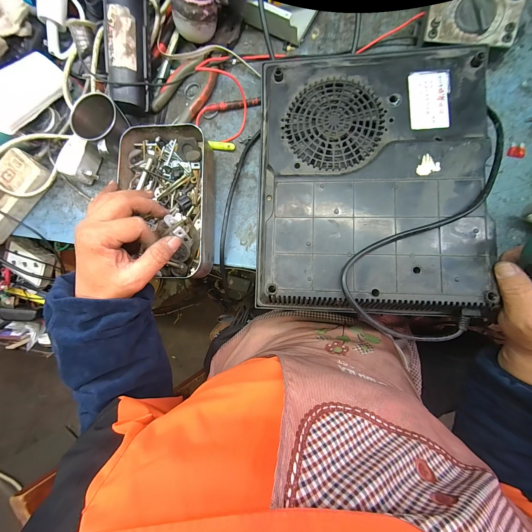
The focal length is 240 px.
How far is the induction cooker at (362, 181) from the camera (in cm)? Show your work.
Edges: (381, 52), (380, 313)
Physical size ≈ 33.2 cm
Size in pixels = √((381 − 380)² + (313 − 52)²) = 261 px
Distance from the camera = focal length × physical size / size in pixels = 240 × 33.2 / 261 = 30.5 cm
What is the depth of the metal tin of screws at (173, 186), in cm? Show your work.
Edges: (167, 124), (167, 278)
Physical size ≈ 21.4 cm
Size in pixels = 278 − 124 = 154 px
Distance from the camera = focal length × physical size / size in pixels = 240 × 21.4 / 154 = 33.4 cm
